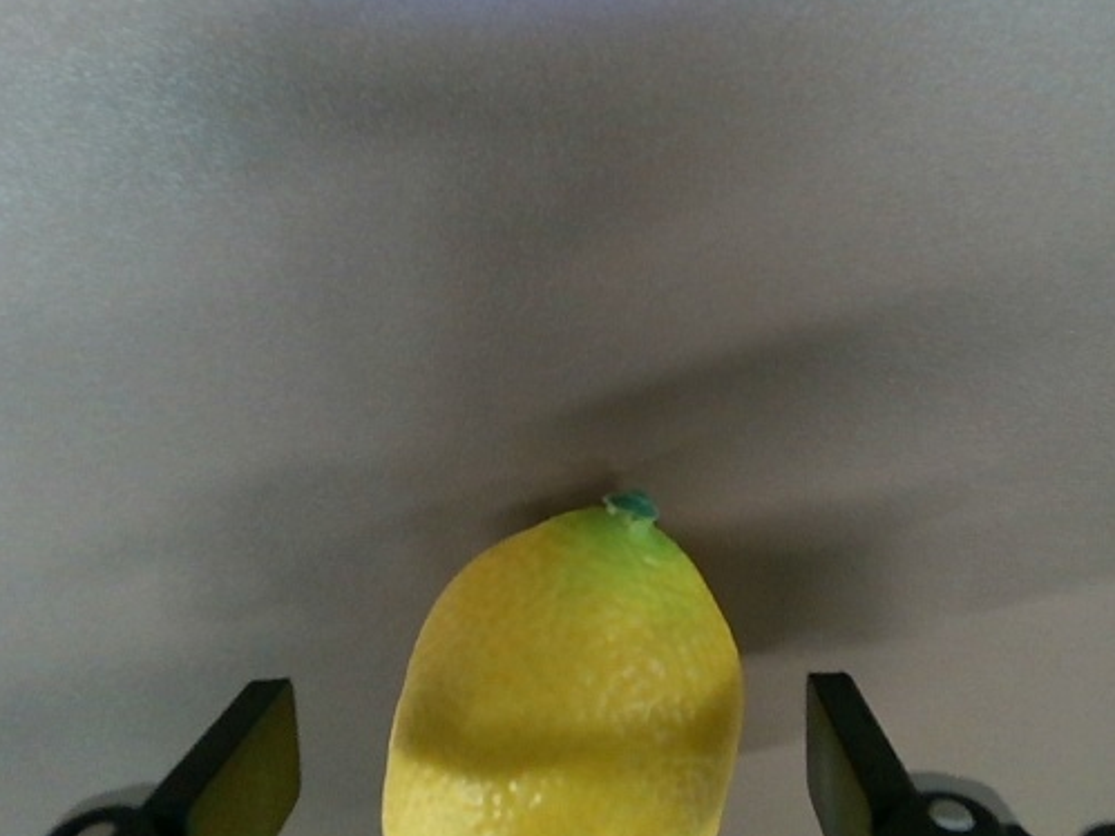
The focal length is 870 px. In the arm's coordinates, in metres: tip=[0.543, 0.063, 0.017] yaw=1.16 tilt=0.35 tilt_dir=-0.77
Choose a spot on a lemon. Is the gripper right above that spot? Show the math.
Lemon: at (564, 716)
Going straight down, the gripper lands at: (554, 687)
Offset right in the image ~ 0.007 m
Offset up in the image ~ 0.022 m, after correcting for the viewing angle (in raw pixels, the point is below the landing spot)
Image right, in the arm's axes = (cos(yaw), sin(yaw)) = (cos(1.16), sin(1.16)) = (0.399, 0.917)
Image up, in the arm's axes = (-sin(yaw), cos(yaw)) = (-0.917, 0.399)
Move = offset right * image right + offset up * image up = 0.007 * (0.399, 0.917) + 0.022 * (-0.917, 0.399) = (-0.017, 0.015) m
Target = tip + move = (0.543, 0.063) + (-0.017, 0.015) = (0.526, 0.078) m
Length of the move = sqrt((-0.017)**2 + 0.015**2) = 0.023 m
Lined up (within 0.02 m)? 0.023 >= 0.02, so no
